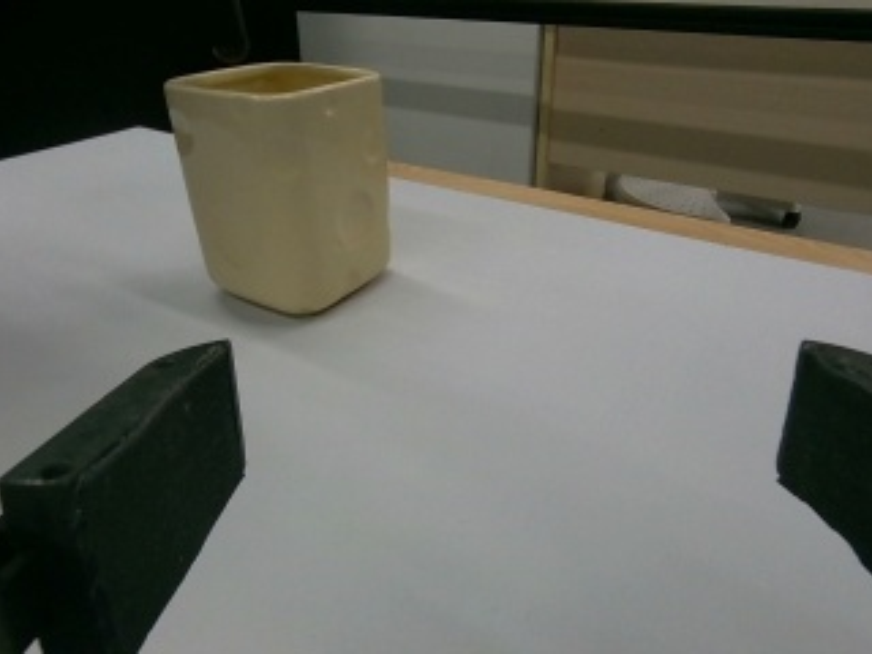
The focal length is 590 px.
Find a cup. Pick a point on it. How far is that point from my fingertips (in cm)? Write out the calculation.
Where the fingertips would meet: at (503, 361), depth ≈ 11.2 cm
Cup: at (279, 123), depth ≈ 24.6 cm
Ahead = object depth − fingertip depth = 24.6 − 11.2 = 13.4 cm
Right of the fingertips ≈ -8.2 cm
Down from the fingertips ≈ -9.1 cm
Total distance = √(ahead² + right² + down²) = √(13.4² + (-8.2)² + (-9.1)²) = 18.2 cm
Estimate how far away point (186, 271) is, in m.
0.348
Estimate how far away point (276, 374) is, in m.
0.261
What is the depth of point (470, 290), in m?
0.328
